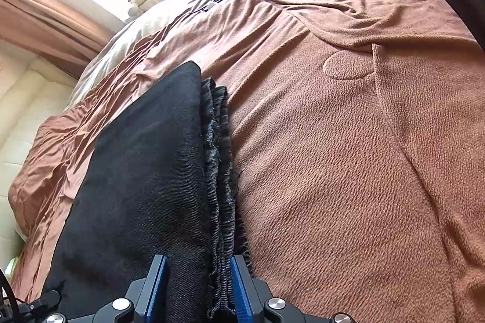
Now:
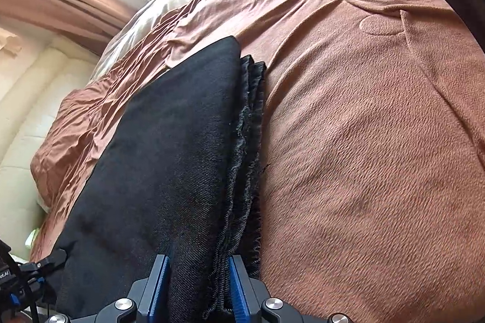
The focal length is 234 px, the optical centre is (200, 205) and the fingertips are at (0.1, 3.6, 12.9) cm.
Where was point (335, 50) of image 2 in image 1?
[290, 101]
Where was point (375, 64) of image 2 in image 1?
[333, 120]
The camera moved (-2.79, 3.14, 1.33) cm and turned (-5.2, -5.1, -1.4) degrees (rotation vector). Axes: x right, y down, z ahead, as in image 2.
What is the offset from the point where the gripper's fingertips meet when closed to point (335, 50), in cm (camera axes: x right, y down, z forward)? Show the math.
Same point in image 1: (290, 101)
Lens distortion: too large to triangulate
Depth ~ 15.5 cm
Right of the camera ~ 12.6 cm
Down from the camera ~ -14.5 cm
From the fingertips = (right, down, depth) - fingertips = (12.6, -14.5, 15.5) - (0.1, 3.6, 12.9) = (12.5, -18.1, 2.6) cm
Between the fingers? no
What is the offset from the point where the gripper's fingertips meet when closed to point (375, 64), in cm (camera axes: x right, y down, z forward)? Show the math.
Same point in image 1: (333, 120)
Lens distortion: too large to triangulate
Depth ~ 12.3 cm
Right of the camera ~ 14.3 cm
Down from the camera ~ -11.5 cm
From the fingertips = (right, down, depth) - fingertips = (14.3, -11.5, 12.3) - (0.1, 3.6, 12.9) = (14.2, -15.1, -0.6) cm
Between the fingers? no
